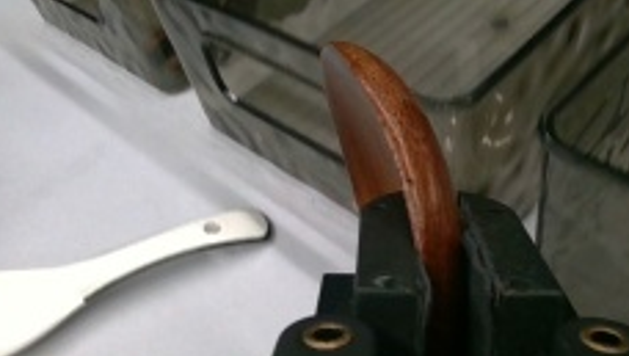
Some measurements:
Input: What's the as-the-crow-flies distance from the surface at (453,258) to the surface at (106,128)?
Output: 10 inches.
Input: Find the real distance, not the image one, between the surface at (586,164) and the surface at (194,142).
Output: 8 inches.
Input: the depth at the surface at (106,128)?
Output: 12 inches.
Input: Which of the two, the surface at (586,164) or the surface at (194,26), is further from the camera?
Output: The surface at (194,26).
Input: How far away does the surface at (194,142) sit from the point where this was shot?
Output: 11 inches.
